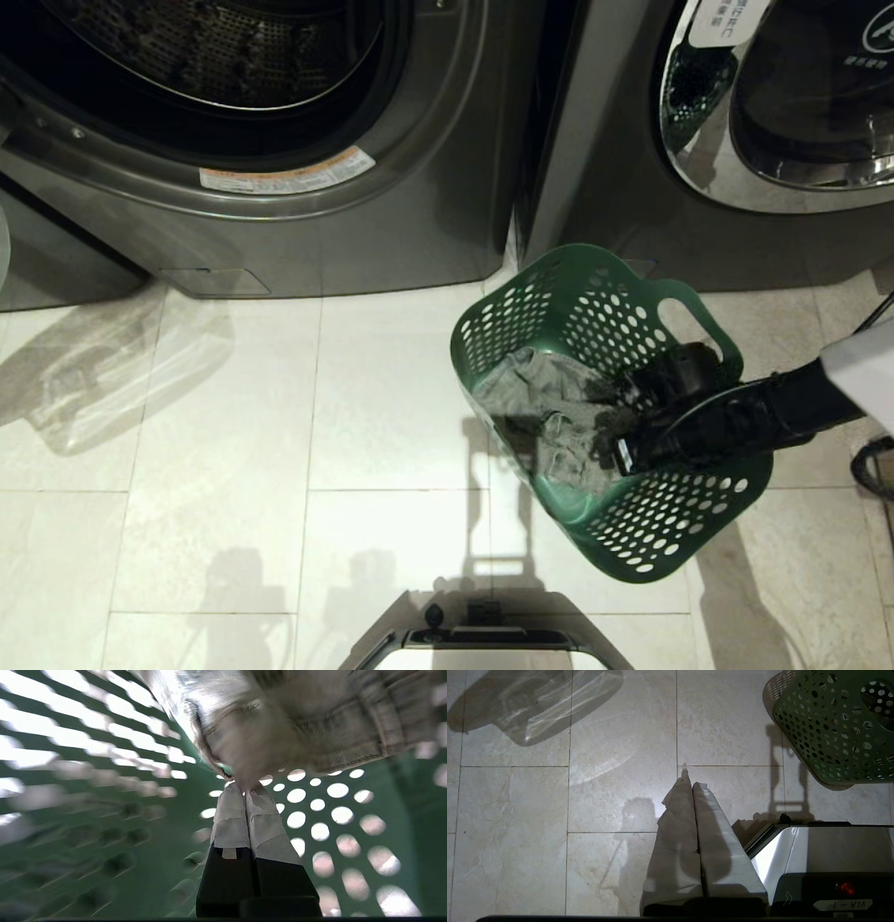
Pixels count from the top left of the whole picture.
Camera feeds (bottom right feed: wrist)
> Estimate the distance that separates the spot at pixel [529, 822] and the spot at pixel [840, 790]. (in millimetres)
965 millimetres
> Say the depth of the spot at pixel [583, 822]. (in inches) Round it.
27 inches
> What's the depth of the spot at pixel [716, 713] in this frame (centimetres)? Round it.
71 centimetres
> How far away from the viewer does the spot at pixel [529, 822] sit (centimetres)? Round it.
68 centimetres
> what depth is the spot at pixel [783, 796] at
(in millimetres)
689 millimetres
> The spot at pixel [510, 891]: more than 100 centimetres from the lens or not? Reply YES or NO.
NO
